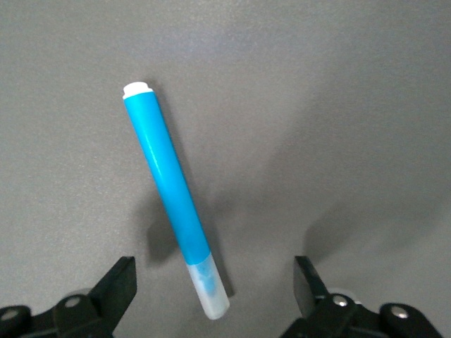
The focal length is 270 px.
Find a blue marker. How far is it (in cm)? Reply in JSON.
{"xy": [139, 98], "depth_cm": 12.9}
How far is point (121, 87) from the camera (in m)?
0.142
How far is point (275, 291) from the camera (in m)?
0.165
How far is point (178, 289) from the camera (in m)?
0.164
